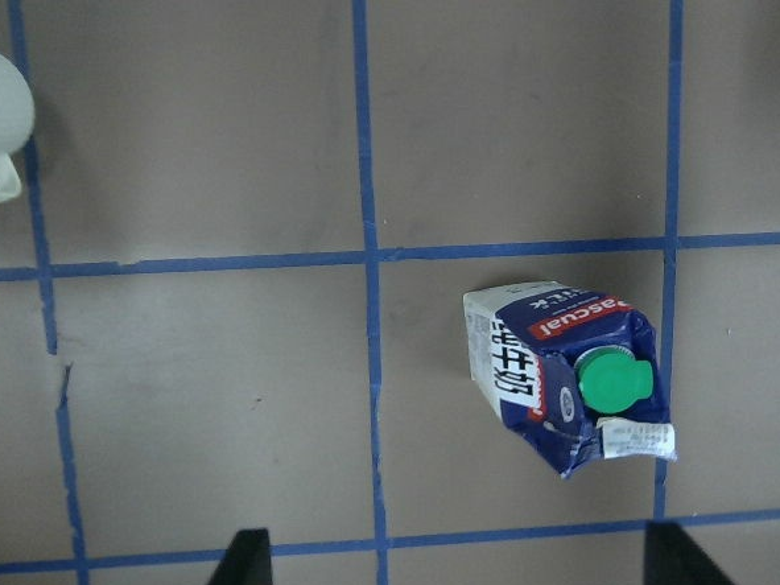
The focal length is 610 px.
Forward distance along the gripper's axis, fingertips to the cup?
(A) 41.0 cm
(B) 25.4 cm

(B)

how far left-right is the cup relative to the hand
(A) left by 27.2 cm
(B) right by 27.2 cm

(A)

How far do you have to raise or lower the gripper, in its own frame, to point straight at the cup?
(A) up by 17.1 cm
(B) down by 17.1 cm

(A)

